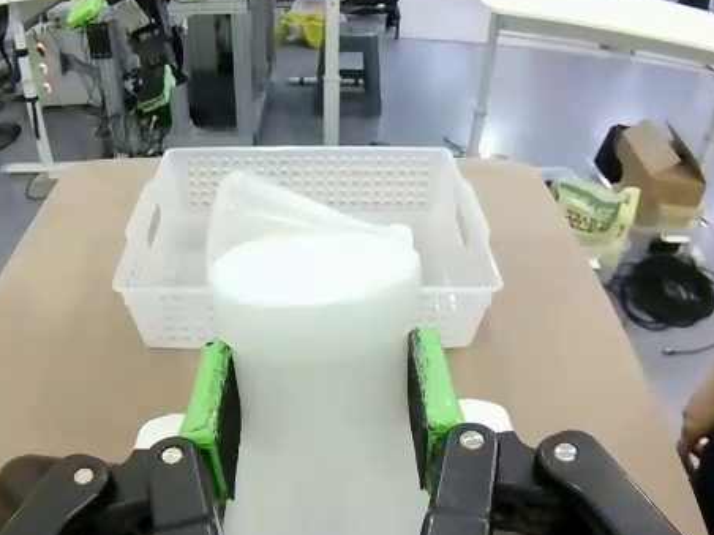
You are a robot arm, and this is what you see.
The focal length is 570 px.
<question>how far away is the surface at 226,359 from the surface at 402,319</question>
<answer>roughly 4.3 centimeters</answer>
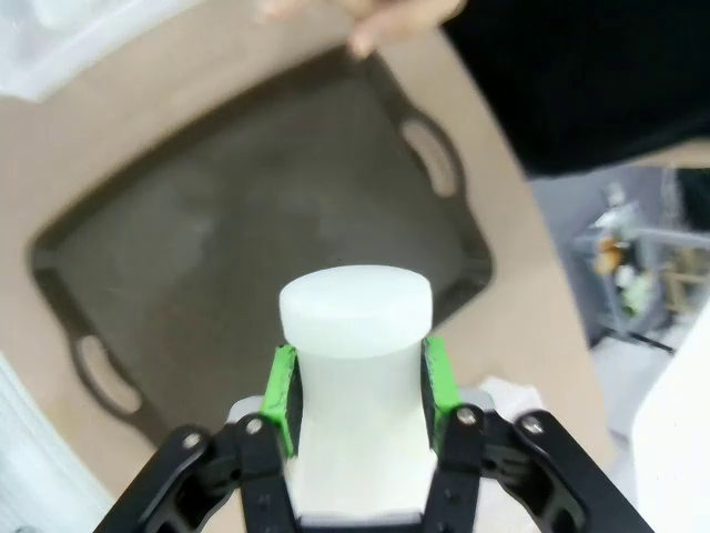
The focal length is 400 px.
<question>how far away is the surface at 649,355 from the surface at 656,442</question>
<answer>roughly 100.1 centimeters</answer>
